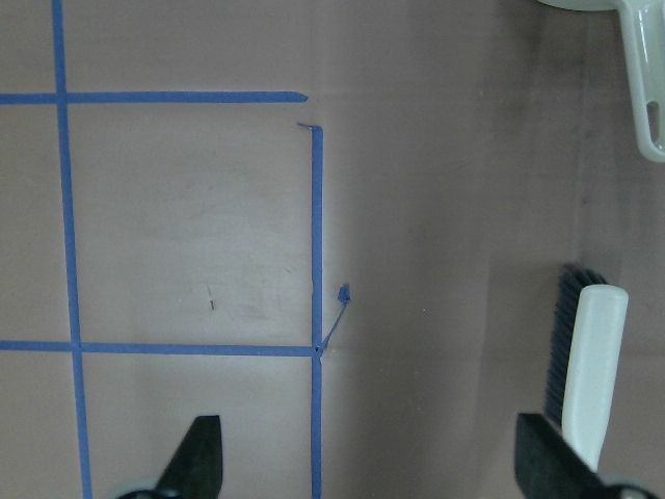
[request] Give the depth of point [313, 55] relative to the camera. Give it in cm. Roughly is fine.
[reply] Relative to the camera, point [313, 55] sits at a depth of 44 centimetres.
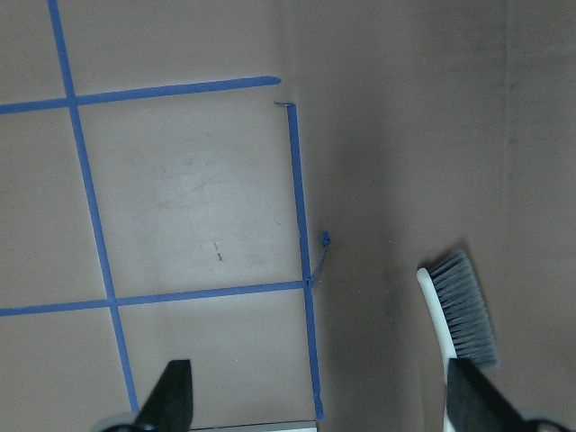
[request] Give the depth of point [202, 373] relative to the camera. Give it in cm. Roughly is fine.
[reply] Relative to the camera, point [202, 373] sits at a depth of 54 centimetres.
